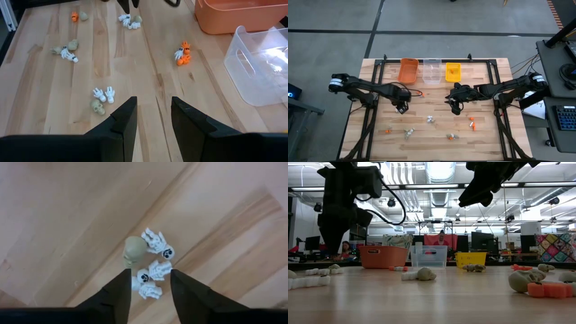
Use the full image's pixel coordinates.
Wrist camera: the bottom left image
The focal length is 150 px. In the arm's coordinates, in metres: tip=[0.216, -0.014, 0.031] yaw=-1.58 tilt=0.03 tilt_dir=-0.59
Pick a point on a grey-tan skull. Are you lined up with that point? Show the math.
Grey-tan skull: at (134, 252)
Going straight down, the gripper lands at: (147, 255)
Gap right in the picture ≈ -0.012 m
Gap up in the picture ≈ 0.010 m
Picture right, in the arm's axes = (cos(yaw), sin(yaw)) = (cos(-1.58), sin(-1.58)) = (-0.009, -1.000)
Picture up, in the arm's axes = (-sin(yaw), cos(yaw)) = (1.000, -0.009)
Move = gap right * picture right + gap up * picture up = -0.012 * (-0.009, -1.000) + 0.010 * (1.000, -0.009) = (0.010, 0.012) m
Target = tip + move = (0.216, -0.014) + (0.010, 0.012) = (0.226, -0.002) m
Length of the move = sqrt(0.010^2 + 0.012^2) = 0.016 m
Lined up (within 0.02 m)? 0.016 < 0.02, so yes
